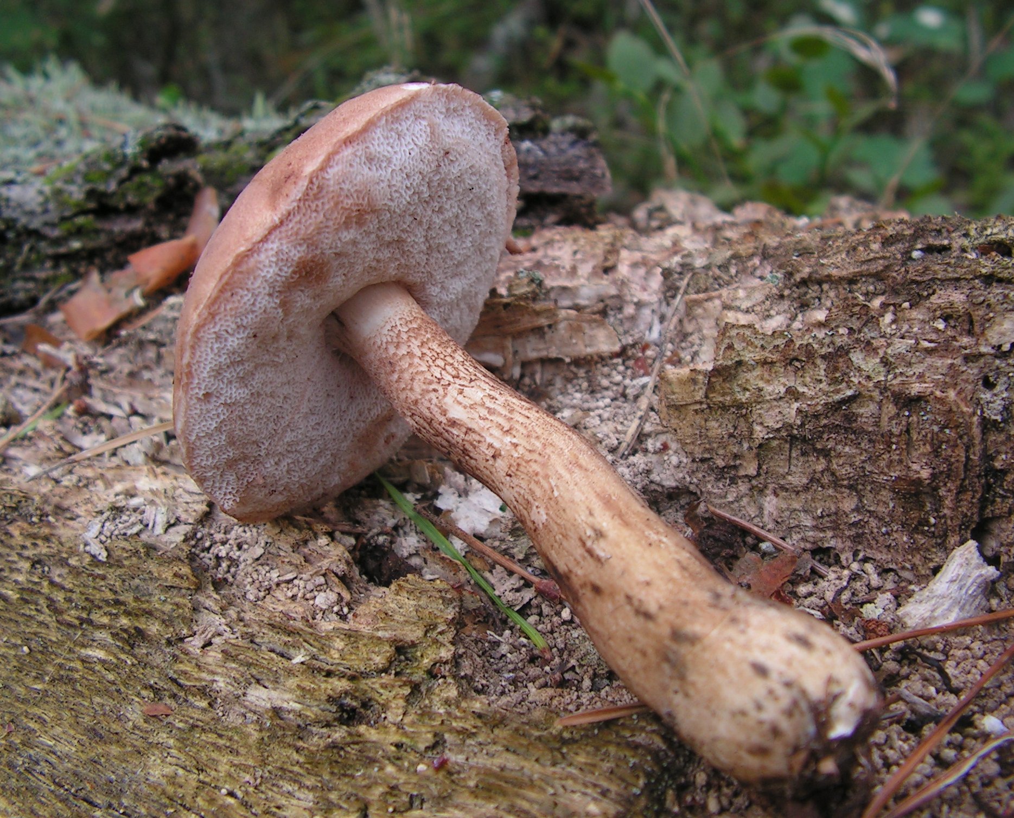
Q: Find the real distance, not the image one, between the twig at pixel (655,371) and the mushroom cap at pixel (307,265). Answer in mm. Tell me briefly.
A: 73 millimetres
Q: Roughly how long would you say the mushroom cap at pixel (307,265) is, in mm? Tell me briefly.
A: That's around 73 millimetres.
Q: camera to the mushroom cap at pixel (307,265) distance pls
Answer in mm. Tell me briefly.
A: Maybe 110 millimetres.
